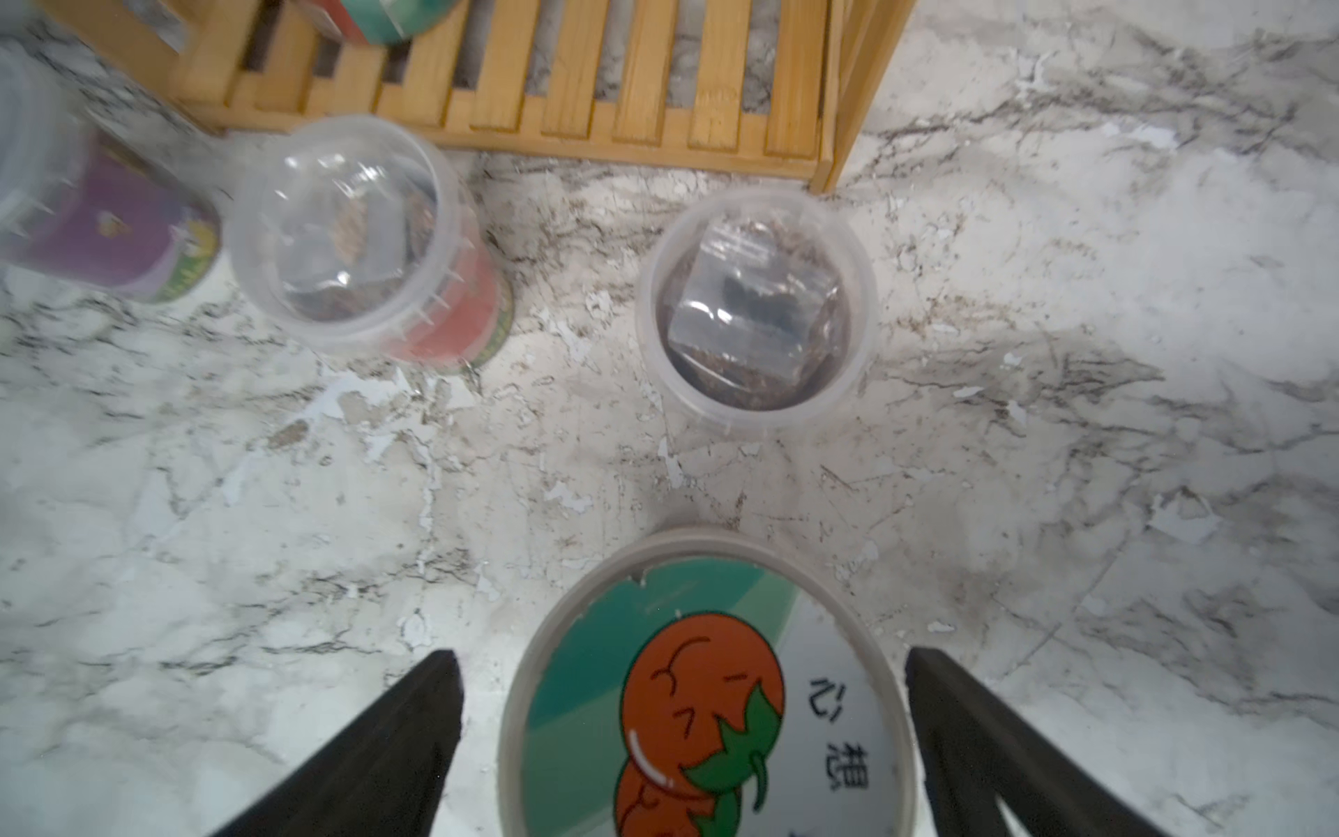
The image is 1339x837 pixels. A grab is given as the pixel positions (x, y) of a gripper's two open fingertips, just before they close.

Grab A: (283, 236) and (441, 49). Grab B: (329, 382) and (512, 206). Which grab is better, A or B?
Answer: B

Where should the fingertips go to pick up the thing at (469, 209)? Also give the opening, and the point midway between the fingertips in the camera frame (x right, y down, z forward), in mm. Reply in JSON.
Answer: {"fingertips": [[324, 378], [489, 177]], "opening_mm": 90, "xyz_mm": [-96, -48, 170]}

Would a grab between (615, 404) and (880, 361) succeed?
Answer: Yes

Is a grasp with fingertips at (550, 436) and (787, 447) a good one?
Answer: No

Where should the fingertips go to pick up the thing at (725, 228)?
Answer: [[624, 296], [870, 386]]

